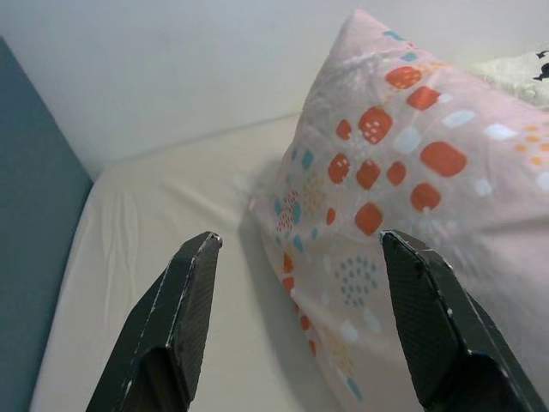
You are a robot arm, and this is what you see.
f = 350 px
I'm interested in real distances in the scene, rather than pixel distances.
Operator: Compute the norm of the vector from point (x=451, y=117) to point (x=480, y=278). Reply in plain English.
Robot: Estimated: 134 millimetres.
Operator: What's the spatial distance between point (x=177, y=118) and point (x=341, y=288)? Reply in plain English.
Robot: It's about 676 millimetres.
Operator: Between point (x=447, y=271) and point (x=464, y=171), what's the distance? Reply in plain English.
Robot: 205 millimetres
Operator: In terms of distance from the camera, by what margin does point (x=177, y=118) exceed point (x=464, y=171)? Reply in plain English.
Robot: By about 624 millimetres.
